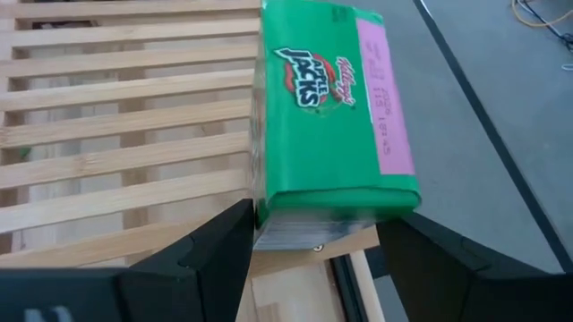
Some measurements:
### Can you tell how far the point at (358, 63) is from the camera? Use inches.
It's about 3.4 in away.

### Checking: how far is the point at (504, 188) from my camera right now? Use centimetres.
About 140.5 cm from the camera.

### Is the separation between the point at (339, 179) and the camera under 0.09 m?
yes

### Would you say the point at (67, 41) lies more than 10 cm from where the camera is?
yes

